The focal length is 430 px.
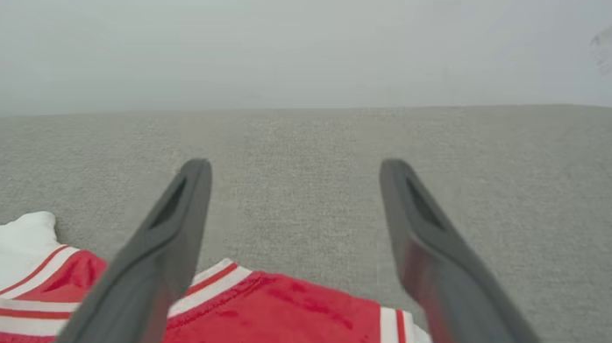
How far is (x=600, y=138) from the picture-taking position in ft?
1.302

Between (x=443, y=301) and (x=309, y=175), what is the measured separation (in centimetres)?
27.8

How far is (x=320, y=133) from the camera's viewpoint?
1.365 feet

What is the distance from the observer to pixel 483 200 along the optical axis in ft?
1.052

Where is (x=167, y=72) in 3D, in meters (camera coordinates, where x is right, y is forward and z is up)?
(-0.207, 0.621, 0.148)

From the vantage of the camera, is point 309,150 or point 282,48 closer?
point 309,150

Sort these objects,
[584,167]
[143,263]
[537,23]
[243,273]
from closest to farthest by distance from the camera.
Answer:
[143,263]
[243,273]
[584,167]
[537,23]

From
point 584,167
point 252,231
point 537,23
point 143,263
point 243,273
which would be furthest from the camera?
point 537,23

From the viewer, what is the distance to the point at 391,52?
58.8 cm

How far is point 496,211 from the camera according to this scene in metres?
0.312

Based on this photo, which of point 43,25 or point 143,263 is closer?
point 143,263

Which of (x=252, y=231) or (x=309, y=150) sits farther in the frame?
(x=309, y=150)

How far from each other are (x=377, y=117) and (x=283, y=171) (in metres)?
0.137

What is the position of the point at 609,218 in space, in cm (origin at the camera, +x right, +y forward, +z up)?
(21.2, 30.3, -3.3)

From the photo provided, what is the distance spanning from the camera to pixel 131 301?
7.2 centimetres

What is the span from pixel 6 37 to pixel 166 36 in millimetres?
246

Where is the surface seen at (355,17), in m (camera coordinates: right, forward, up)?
(0.066, 0.563, 0.206)

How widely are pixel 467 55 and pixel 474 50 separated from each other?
0.011m

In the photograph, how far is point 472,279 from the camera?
3.01 inches

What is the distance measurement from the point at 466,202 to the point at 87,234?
0.910 feet

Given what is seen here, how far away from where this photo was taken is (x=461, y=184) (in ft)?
1.112

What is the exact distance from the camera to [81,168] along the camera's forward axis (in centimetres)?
37.5

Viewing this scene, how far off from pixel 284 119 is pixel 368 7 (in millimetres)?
221
